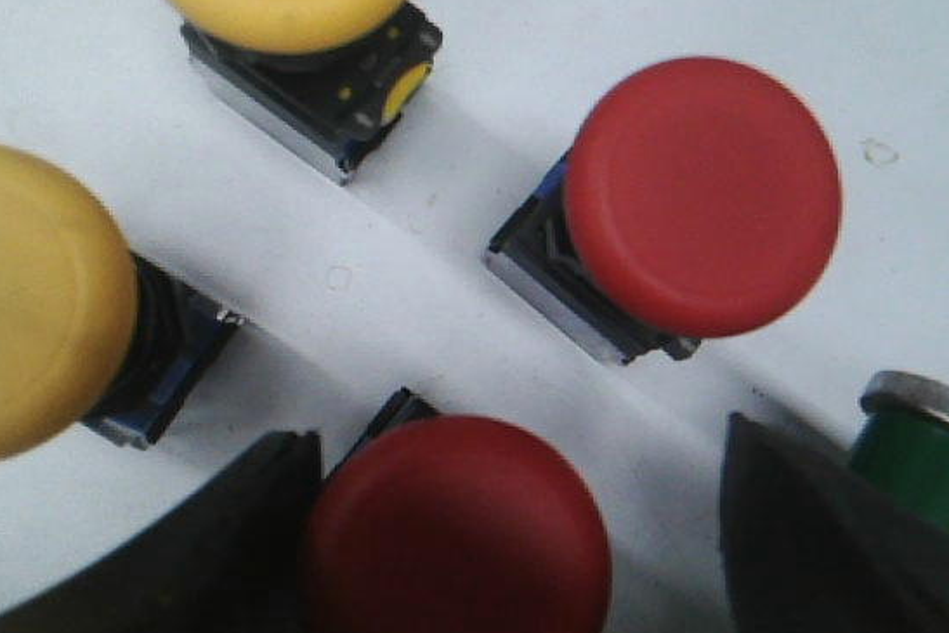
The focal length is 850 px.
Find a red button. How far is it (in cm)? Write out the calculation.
Pixel: (453, 566)
Edges: (301, 571), (611, 571)
Apparent size = 611 − 301 = 310 px
Actual size ≈ 3.8 cm
Distance = focal length × actual size / apparent size = 850 × 3.8 / 310 = 10.4 cm
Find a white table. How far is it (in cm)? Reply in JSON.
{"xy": [935, 14], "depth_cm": 20.9}
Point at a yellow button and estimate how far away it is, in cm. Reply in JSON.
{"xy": [25, 318], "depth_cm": 9.8}
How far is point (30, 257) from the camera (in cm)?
9.9
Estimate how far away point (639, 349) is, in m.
0.15
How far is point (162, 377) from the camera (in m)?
0.14
